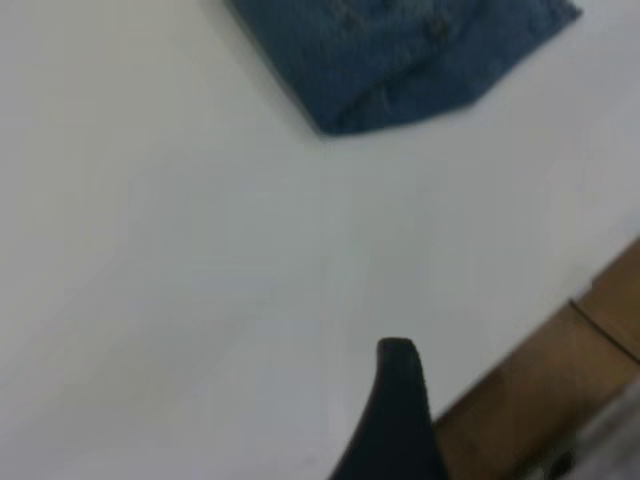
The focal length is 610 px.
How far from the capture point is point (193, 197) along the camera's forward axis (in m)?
0.533

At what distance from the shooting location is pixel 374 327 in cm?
48.5

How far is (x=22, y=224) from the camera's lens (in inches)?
20.74

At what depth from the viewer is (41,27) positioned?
60.6cm

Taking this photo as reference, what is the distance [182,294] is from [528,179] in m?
0.307

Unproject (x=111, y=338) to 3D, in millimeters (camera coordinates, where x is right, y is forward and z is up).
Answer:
(-170, 488, -73)

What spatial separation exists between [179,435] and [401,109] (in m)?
0.323

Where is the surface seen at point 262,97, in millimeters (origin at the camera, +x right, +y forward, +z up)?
(-60, 570, 139)

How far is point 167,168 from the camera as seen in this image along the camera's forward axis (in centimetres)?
54.4

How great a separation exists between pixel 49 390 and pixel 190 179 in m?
0.204

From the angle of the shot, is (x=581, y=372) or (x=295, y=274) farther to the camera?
(x=581, y=372)

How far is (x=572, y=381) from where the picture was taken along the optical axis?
129.3 centimetres

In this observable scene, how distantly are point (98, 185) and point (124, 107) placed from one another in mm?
82

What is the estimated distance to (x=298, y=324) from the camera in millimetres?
488

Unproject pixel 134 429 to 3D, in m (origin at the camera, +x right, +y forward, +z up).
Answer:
(-0.143, 0.461, -0.136)

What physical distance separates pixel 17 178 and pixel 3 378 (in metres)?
0.177

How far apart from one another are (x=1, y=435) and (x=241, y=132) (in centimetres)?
31.0

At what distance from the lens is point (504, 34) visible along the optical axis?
0.554 meters

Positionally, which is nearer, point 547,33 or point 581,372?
point 547,33

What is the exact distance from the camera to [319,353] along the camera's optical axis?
47.9 centimetres
